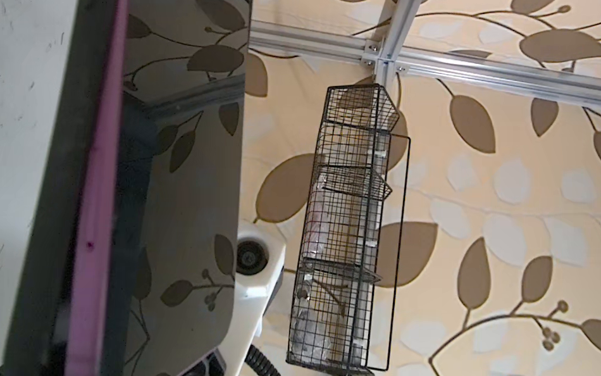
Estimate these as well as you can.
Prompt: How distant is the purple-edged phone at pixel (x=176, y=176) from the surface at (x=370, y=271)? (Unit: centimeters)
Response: 57.6

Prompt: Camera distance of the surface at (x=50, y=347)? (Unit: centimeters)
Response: 8.5

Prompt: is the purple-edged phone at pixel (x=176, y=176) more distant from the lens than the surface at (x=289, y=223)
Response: No

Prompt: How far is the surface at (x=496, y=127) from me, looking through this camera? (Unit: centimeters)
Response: 76.9

